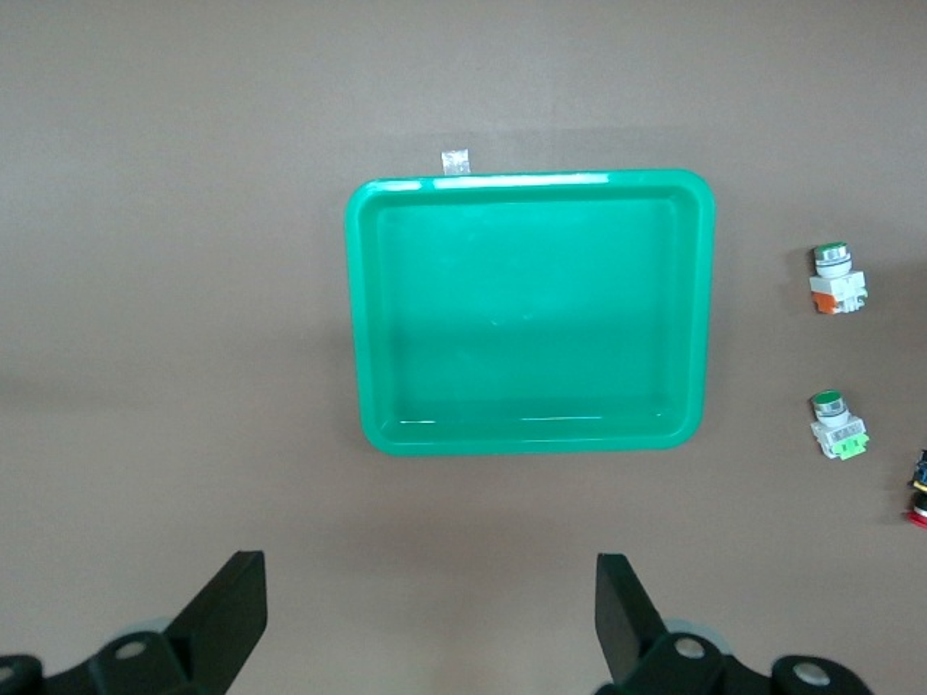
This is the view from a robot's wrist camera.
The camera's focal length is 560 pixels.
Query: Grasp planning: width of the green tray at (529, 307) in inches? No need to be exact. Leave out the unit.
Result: 13
